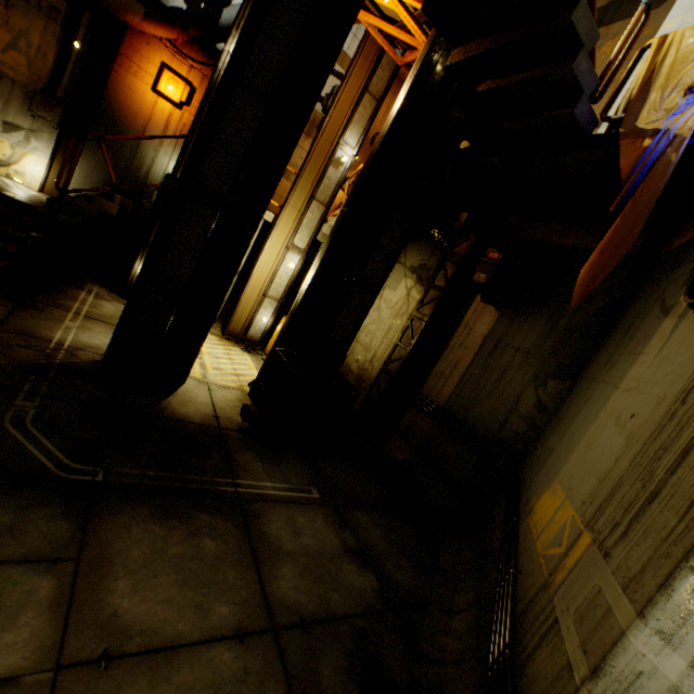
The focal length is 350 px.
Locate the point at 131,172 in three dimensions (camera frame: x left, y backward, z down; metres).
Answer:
(5.94, -9.57, -4.80)

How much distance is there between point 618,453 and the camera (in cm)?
296

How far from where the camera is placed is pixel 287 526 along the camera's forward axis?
4164mm

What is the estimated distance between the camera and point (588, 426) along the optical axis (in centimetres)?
391

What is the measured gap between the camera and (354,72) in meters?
8.67

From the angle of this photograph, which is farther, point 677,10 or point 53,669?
point 677,10

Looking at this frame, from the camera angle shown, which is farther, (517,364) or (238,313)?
(238,313)

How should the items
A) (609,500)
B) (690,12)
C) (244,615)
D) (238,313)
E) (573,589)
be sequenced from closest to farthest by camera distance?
1. (573,589)
2. (609,500)
3. (244,615)
4. (690,12)
5. (238,313)

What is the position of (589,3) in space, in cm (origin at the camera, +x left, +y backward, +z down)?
(-264, -378, -374)

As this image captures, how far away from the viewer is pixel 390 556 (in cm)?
460

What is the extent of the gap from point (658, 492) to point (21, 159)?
42.8 feet

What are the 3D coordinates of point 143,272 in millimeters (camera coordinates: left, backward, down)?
(2856, -4875, -1044)

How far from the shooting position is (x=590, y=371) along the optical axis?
16.4 ft

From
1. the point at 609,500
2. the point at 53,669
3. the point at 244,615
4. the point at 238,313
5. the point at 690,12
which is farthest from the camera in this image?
the point at 238,313

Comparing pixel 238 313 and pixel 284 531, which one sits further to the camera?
pixel 238 313

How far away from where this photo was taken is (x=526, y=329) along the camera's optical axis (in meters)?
6.42

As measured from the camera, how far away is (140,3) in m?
7.95

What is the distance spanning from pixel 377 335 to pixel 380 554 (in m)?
5.98

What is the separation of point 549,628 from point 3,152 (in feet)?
43.2

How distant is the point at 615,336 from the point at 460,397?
9.43ft

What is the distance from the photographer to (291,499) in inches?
183

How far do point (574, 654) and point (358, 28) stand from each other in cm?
1450

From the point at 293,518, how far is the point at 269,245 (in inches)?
283
